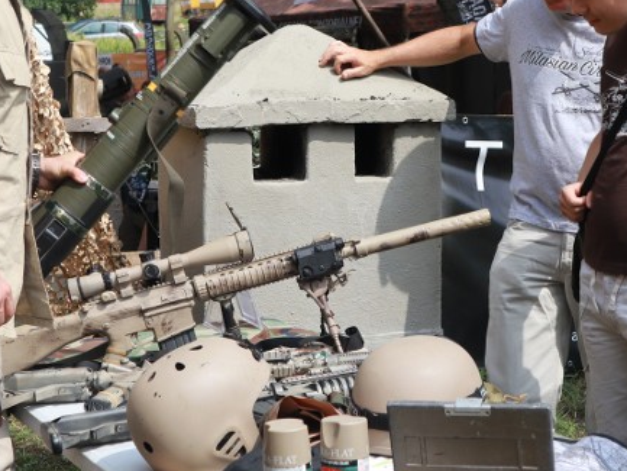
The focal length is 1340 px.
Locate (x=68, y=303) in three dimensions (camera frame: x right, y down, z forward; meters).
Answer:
(-1.07, 0.30, 5.93)

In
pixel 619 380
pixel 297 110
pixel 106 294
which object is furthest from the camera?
pixel 297 110

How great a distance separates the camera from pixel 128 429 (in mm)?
3515

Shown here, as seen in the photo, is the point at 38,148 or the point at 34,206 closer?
the point at 34,206

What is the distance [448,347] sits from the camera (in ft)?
10.7

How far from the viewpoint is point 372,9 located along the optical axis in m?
12.7

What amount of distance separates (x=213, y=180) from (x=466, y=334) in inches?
73.3

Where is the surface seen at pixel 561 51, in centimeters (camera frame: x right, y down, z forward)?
(88, -65, 471)

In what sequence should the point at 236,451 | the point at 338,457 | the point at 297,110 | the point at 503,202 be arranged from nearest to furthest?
the point at 338,457
the point at 236,451
the point at 297,110
the point at 503,202

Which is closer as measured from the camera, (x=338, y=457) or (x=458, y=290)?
(x=338, y=457)

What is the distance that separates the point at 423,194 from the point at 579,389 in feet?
4.87

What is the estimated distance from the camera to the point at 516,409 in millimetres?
2548

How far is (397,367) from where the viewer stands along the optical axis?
3.19m

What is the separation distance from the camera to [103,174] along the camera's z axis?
16.3ft

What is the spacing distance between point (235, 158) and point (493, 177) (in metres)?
1.56

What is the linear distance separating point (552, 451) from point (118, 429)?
1.46 m

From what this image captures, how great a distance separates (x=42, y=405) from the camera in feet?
13.5

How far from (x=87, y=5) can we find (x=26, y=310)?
5661 centimetres

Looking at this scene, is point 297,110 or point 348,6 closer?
point 297,110

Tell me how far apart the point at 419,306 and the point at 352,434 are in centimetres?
374

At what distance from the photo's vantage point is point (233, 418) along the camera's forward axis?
3175mm

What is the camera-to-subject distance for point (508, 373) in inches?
192

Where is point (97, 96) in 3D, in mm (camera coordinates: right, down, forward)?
(-1858, -1200, 11677)
